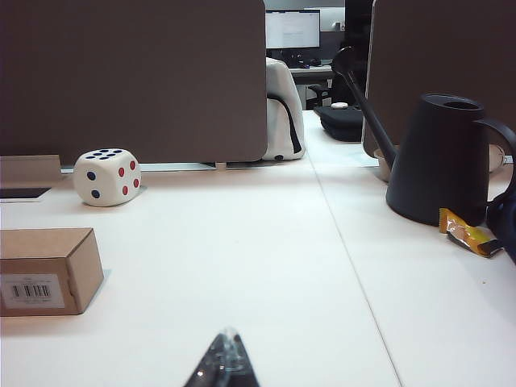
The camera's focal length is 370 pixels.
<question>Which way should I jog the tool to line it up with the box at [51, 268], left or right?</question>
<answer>left</answer>
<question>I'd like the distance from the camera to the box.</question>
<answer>352 millimetres</answer>
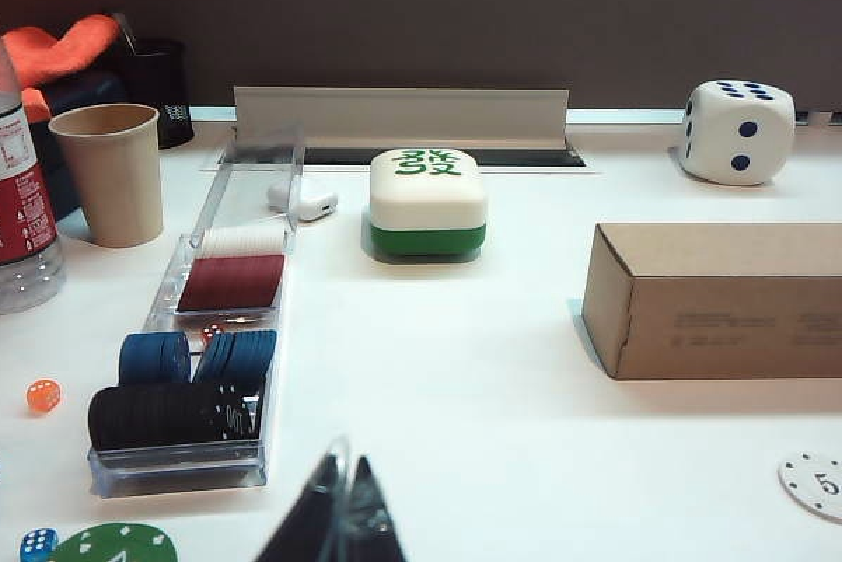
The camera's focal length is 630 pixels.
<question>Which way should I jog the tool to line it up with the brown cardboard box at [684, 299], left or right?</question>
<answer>right</answer>
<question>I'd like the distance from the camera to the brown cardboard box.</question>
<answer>336 millimetres</answer>
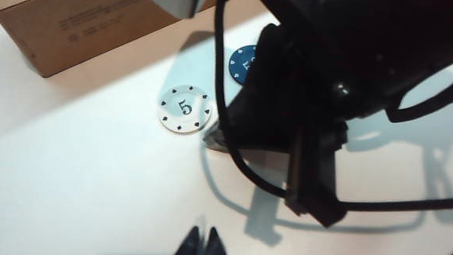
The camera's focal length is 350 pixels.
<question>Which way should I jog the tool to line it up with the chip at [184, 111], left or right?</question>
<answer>left</answer>
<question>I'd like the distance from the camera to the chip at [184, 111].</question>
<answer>252 millimetres</answer>
